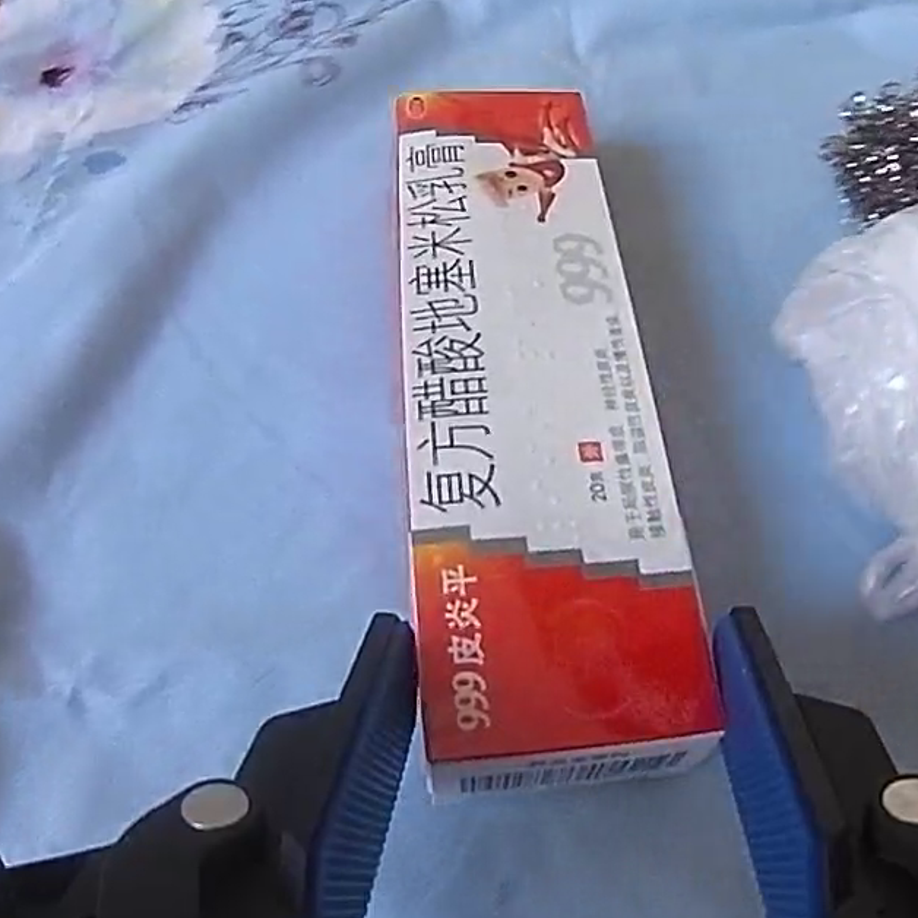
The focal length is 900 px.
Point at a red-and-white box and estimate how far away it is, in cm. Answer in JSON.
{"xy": [554, 589], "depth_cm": 12.2}
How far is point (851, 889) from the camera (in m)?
0.070
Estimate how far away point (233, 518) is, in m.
0.150
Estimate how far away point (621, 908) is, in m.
0.121
